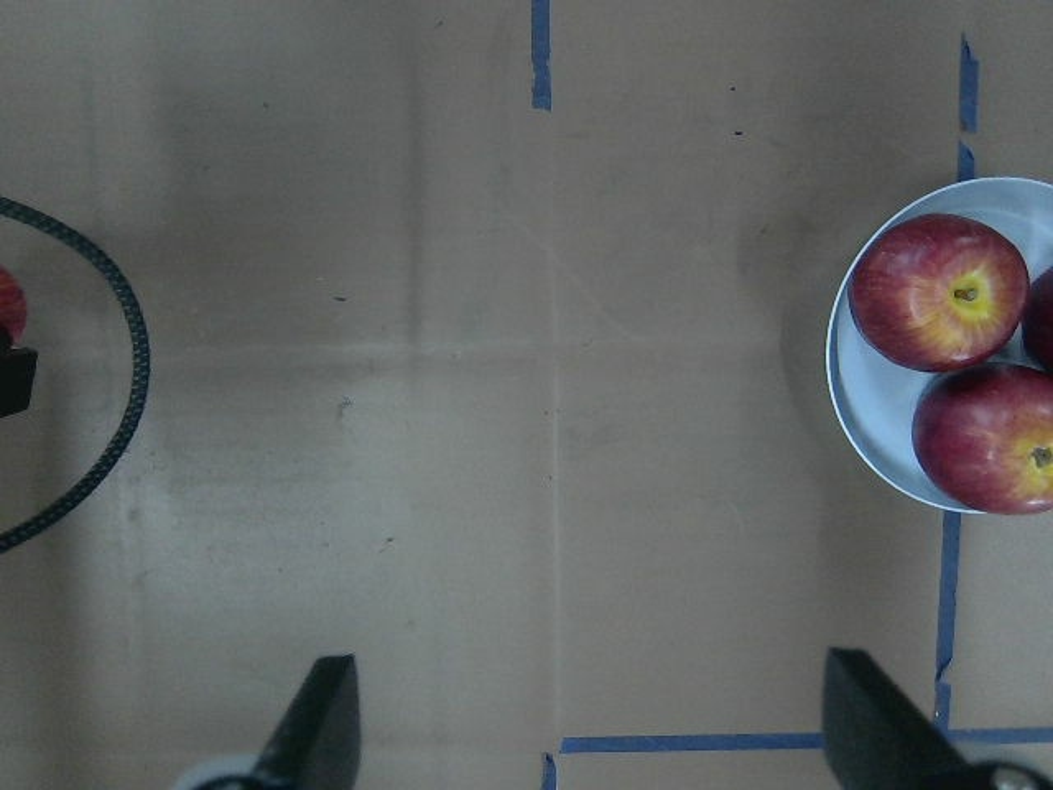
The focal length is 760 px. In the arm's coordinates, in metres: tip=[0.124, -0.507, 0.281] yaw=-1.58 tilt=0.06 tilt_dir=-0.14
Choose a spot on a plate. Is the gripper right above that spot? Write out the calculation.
Plate: at (876, 394)
Going straight down, the gripper lands at: (551, 477)
Gap right in the image ~ 0.182 m
Gap up in the image ~ 0.045 m
Image right, in the arm's axes = (cos(yaw), sin(yaw)) = (cos(-1.58), sin(-1.58)) = (-0.009, -1.000)
Image up, in the arm's axes = (-sin(yaw), cos(yaw)) = (1.000, -0.009)
Move = gap right * image right + gap up * image up = 0.182 * (-0.009, -1.000) + 0.045 * (1.000, -0.009) = (0.043, -0.182) m
Target = tip + move = (0.124, -0.507) + (0.043, -0.182) = (0.167, -0.689) m
Length of the move = sqrt(0.043**2 + (-0.182)**2) = 0.187 m
Lined up (within 0.02 m)? 0.187 >= 0.02, so no
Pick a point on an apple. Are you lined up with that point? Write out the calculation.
Apple: at (938, 288)
Going straight down, the gripper lands at: (551, 477)
Gap right in the image ~ 0.183 m
Gap up in the image ~ 0.097 m
Image right, in the arm's axes = (cos(yaw), sin(yaw)) = (cos(-1.58), sin(-1.58)) = (-0.009, -1.000)
Image up, in the arm's axes = (-sin(yaw), cos(yaw)) = (1.000, -0.009)
Move = gap right * image right + gap up * image up = 0.183 * (-0.009, -1.000) + 0.097 * (1.000, -0.009) = (0.095, -0.184) m
Target = tip + move = (0.124, -0.507) + (0.095, -0.184) = (0.219, -0.691) m
Length of the move = sqrt(0.095**2 + (-0.184)**2) = 0.207 m
Lined up (within 0.02 m)? 0.207 >= 0.02, so no
